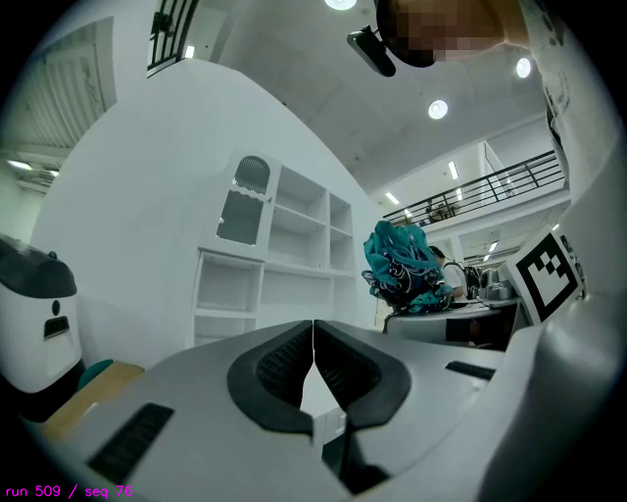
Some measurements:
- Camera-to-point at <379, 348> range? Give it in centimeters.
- ~6.4 centimetres
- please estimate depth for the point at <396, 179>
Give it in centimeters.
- ~508.6 centimetres
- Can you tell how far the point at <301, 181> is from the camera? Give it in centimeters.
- ~106.0 centimetres
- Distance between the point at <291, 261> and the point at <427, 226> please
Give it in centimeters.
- ~496.9 centimetres
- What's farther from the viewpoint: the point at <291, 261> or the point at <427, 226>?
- the point at <427, 226>
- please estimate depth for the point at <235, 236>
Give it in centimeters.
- ~64.3 centimetres
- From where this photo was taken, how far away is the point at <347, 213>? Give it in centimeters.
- ~130.0 centimetres
